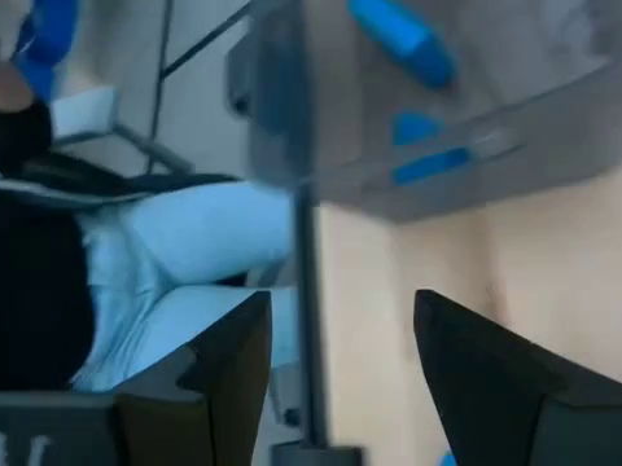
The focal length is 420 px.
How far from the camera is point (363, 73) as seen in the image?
0.819 feet

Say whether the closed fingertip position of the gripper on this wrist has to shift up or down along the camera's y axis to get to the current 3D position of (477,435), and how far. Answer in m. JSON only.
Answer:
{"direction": "down", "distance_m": 0.018}

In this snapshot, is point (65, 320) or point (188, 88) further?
point (188, 88)

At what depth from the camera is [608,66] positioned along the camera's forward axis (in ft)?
0.331

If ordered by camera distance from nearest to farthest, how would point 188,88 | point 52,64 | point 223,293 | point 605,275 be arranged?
point 605,275, point 223,293, point 188,88, point 52,64

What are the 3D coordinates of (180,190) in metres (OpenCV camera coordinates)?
(-0.232, -0.075, 0.740)

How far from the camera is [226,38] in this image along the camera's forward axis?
1.968m

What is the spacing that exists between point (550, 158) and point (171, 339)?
609 mm

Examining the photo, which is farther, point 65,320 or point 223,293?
point 223,293

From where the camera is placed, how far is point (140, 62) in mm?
2569

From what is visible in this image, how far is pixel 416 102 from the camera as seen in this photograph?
221 millimetres

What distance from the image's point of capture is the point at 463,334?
0.080 metres

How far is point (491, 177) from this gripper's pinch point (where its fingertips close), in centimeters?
8.6

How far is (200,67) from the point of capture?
205.3cm

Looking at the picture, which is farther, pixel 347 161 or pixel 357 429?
pixel 347 161

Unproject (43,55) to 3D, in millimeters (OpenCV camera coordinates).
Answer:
(-1842, -1226, 2809)

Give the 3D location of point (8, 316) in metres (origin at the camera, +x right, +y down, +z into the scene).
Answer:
(-0.382, 0.105, 0.512)

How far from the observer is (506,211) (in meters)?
0.180

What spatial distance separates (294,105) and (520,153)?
0.136m

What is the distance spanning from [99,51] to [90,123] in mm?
2951

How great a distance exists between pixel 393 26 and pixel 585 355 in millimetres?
160

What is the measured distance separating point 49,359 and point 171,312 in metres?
0.177

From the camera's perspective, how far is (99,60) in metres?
3.072

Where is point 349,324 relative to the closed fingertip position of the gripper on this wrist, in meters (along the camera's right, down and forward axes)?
(0.011, 0.027, 0.103)

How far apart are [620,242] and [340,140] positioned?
0.478ft

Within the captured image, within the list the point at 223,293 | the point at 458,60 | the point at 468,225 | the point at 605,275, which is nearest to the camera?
the point at 605,275

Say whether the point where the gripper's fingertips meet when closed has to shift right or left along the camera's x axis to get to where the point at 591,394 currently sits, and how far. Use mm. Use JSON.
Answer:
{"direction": "right", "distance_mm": 31}
